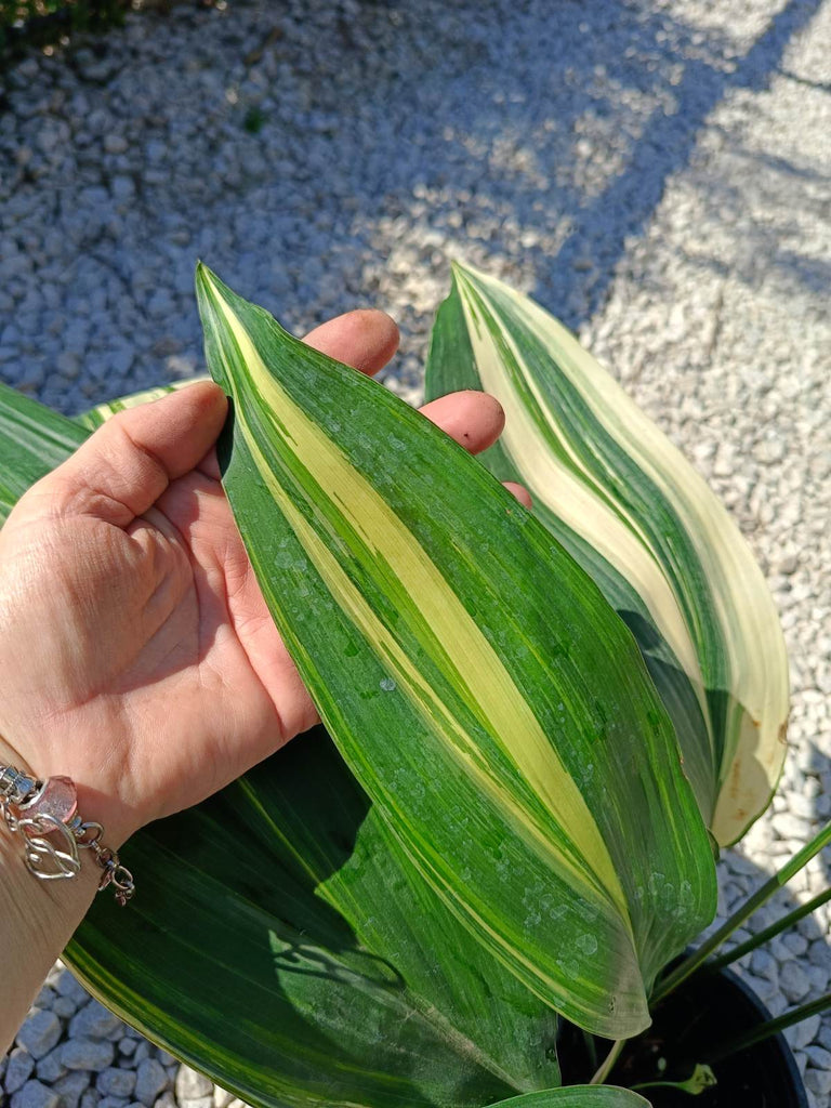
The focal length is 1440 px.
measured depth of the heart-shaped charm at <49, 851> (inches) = 13
